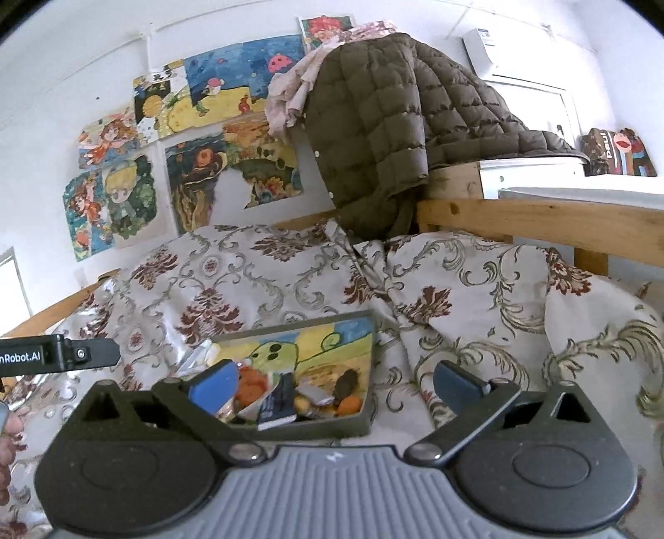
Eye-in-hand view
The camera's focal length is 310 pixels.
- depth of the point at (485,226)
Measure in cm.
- 48.1 cm
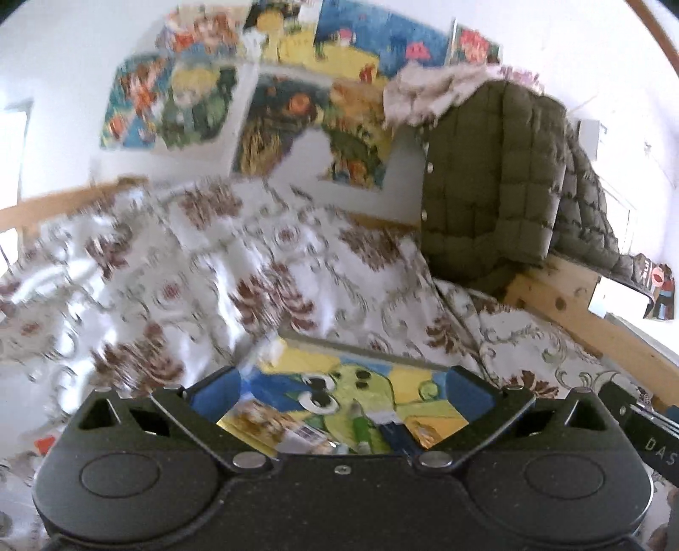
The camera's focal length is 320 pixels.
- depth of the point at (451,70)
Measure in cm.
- 75.6 cm
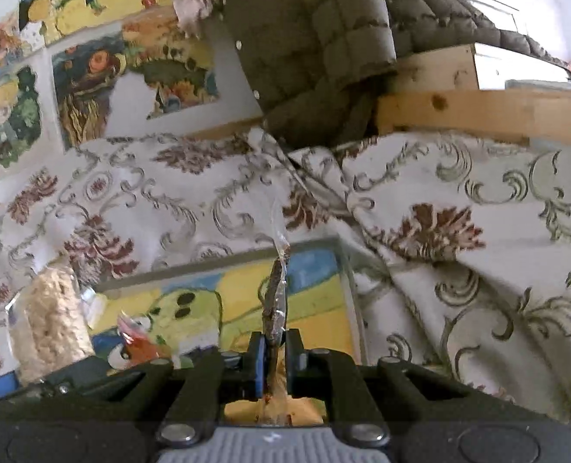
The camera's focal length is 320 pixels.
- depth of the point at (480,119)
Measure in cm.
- 34.0 cm
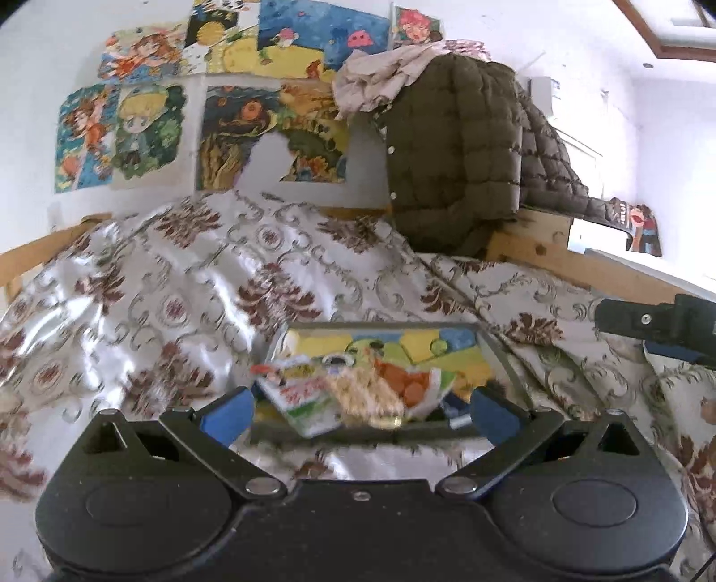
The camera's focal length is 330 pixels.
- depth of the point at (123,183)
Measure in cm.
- 84.1 cm
